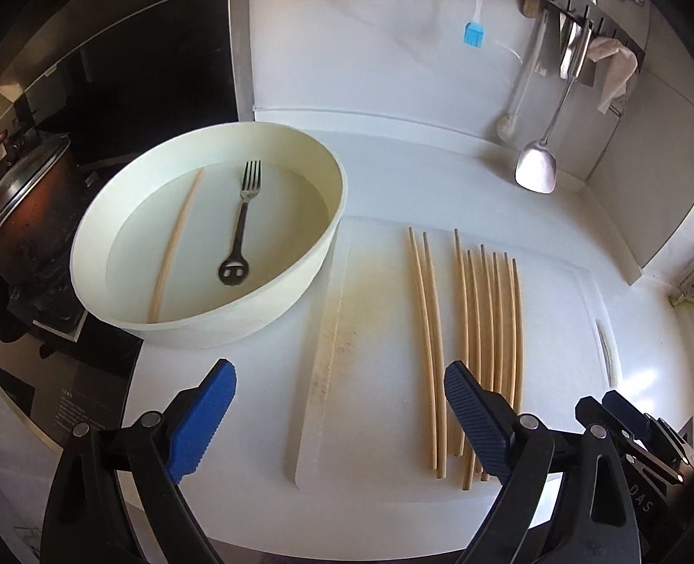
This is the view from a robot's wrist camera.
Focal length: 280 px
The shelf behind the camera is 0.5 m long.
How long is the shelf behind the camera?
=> The shelf behind the camera is 0.5 m long.
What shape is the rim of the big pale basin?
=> Round.
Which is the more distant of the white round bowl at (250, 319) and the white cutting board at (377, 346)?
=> the white cutting board
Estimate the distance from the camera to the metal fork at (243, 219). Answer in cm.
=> approximately 26.6 cm
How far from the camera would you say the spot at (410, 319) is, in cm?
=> approximately 23.8 cm
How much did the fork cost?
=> Can't tell from the photo.
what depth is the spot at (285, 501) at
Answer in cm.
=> approximately 15.3 cm
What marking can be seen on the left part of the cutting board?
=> There are yellowish-brown stains on the left part of the board.
